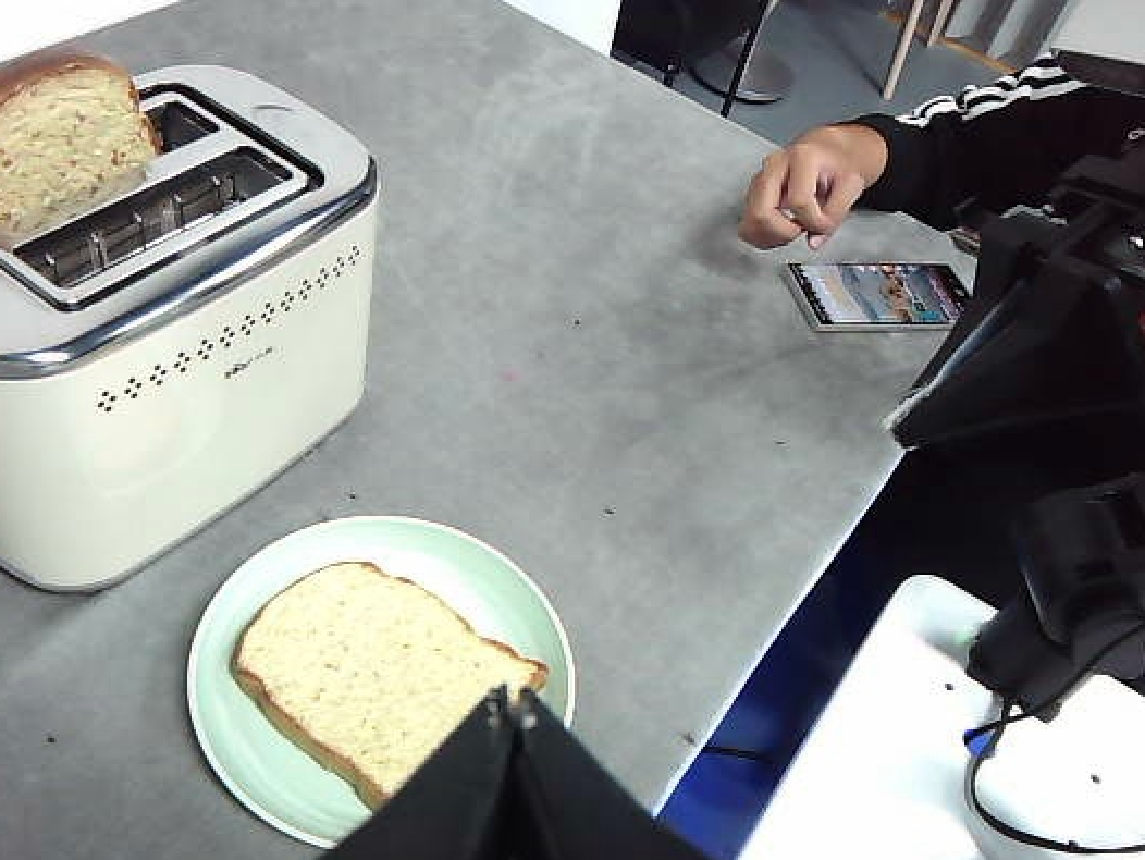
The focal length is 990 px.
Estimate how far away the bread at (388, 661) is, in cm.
54.9
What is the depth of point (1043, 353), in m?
0.322
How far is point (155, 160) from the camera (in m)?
0.501
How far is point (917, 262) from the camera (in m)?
0.878
